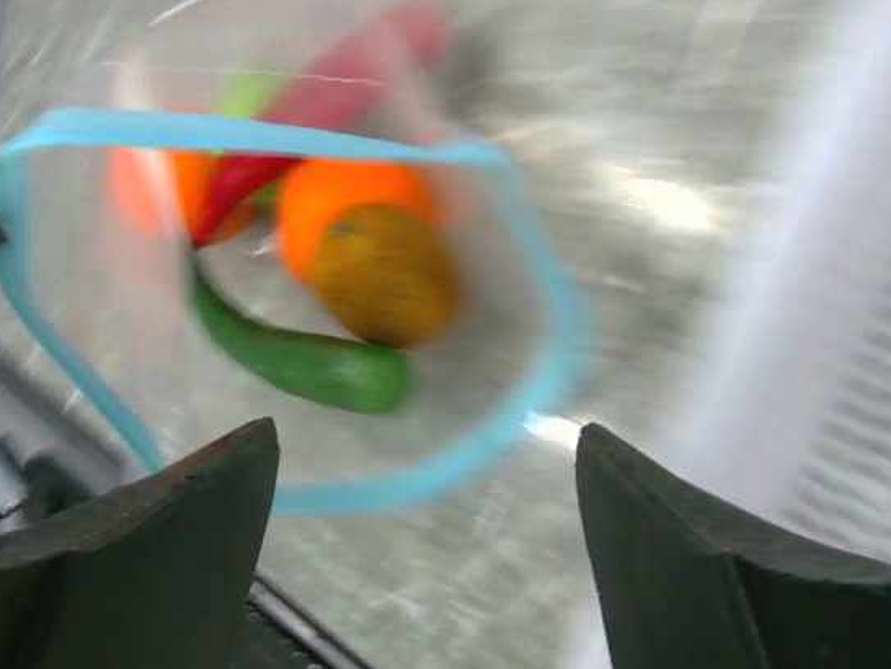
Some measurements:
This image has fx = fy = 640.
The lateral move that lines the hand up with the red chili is 5.5 centimetres left.
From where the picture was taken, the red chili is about 28.8 centimetres away.
